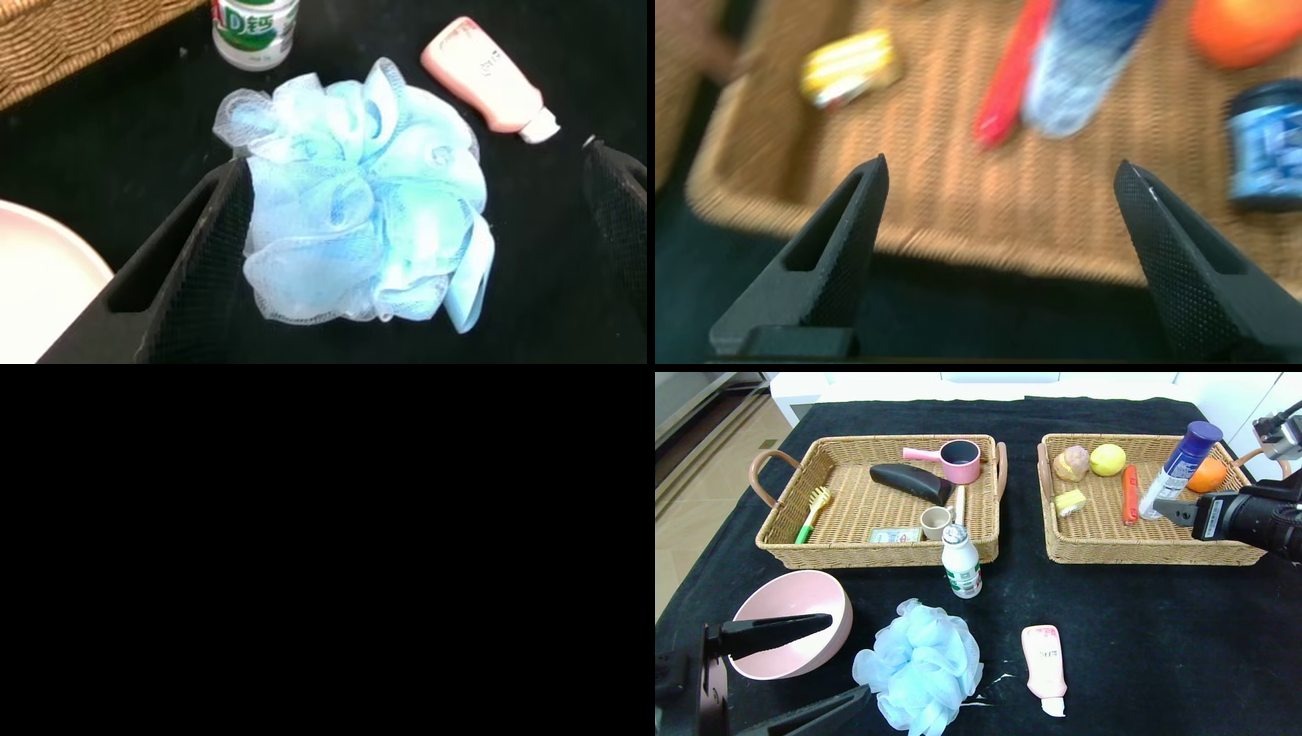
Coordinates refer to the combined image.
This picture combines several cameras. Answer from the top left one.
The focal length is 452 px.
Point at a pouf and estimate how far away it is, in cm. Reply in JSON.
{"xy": [361, 211], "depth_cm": 19.6}
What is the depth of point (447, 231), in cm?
21.0
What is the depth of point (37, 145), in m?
0.249
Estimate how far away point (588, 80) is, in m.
0.402
